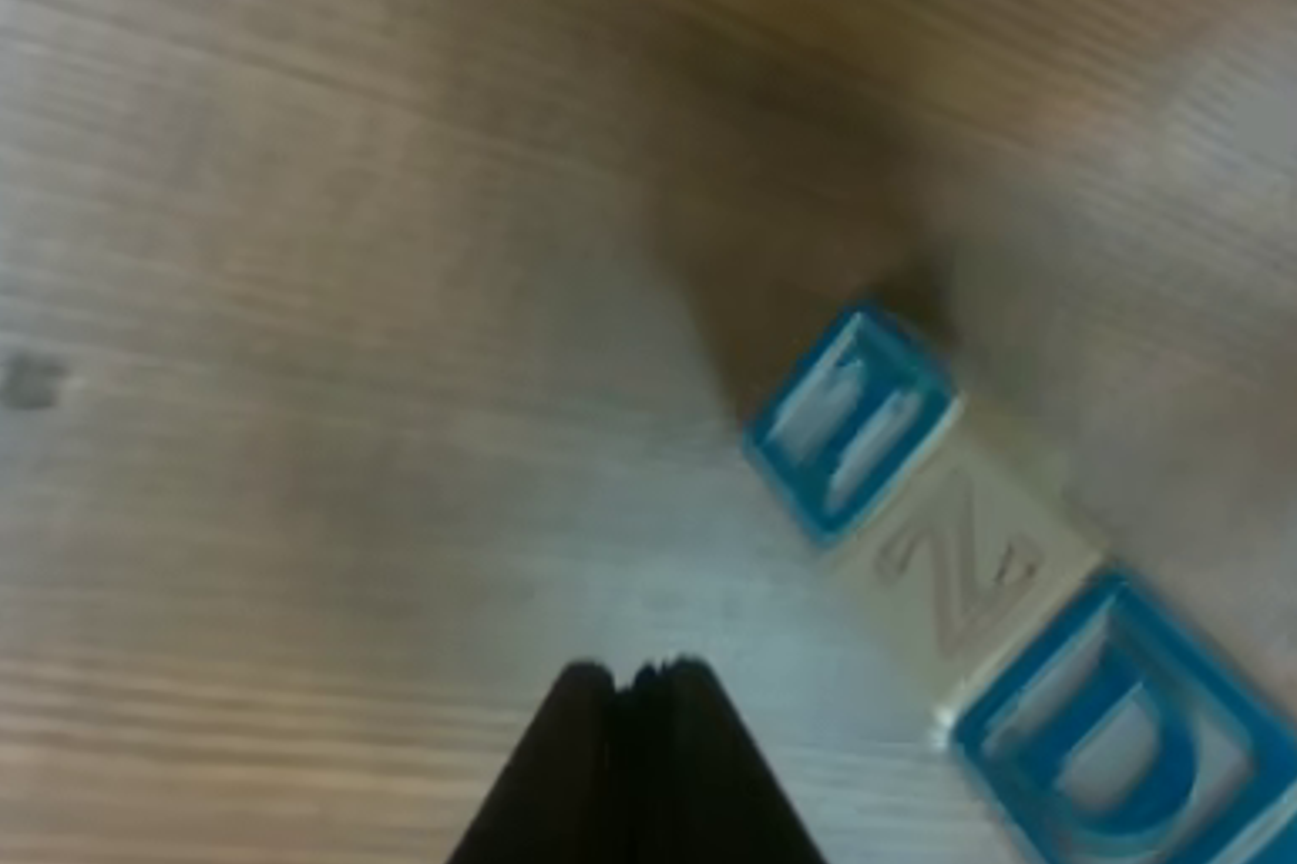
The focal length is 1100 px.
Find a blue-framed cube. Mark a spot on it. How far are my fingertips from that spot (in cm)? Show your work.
Where the fingertips would meet: at (633, 715), depth ≈ 9.5 cm
Blue-framed cube: at (1137, 761), depth ≈ 12.1 cm
Forward = object depth - fingertip depth = 12.1 - 9.5 = 2.6 cm
Right of the fingertips ≈ 5.6 cm
Down from the fingertips ≈ 1.5 cm
Total distance = √(forward² + right² + down²) = √(2.6² + 5.6² + 1.5²) = 6.4 cm
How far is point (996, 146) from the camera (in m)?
0.168
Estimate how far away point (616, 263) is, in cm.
15.6
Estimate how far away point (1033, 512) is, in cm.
13.4
